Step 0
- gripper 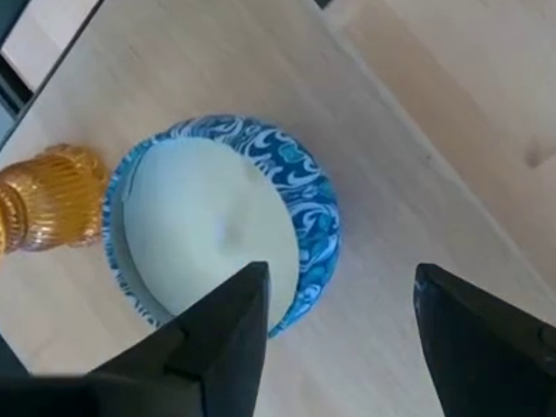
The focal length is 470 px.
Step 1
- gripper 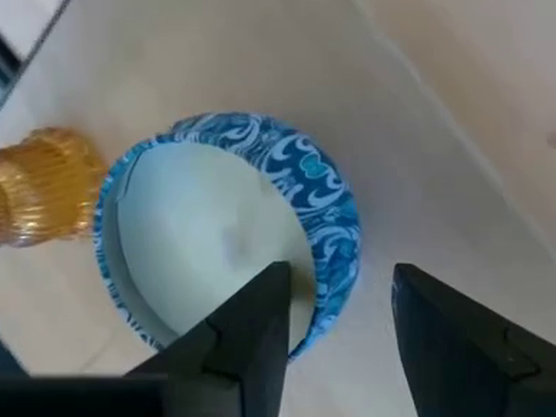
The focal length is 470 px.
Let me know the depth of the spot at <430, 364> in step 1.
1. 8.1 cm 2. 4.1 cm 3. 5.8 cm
1.
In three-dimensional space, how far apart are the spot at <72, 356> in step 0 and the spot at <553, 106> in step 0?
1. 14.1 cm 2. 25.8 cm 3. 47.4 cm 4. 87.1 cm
2.
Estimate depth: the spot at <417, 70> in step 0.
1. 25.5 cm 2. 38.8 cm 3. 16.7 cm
1.
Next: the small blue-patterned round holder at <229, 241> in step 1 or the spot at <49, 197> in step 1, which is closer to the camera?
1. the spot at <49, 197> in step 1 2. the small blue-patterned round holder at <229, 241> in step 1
2.
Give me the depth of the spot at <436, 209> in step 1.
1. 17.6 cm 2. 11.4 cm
2.
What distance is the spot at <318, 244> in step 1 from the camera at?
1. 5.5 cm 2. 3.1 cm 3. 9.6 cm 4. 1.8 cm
3.
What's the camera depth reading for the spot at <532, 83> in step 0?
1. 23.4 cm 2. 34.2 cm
1.
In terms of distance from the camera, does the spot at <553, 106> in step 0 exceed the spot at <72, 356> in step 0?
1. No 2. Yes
2.
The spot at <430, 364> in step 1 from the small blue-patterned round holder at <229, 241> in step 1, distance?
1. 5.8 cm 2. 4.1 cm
1.
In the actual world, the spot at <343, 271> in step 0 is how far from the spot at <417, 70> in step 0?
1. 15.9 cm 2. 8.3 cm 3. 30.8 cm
1.
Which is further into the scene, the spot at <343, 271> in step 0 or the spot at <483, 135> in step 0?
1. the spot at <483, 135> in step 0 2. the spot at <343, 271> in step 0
1.
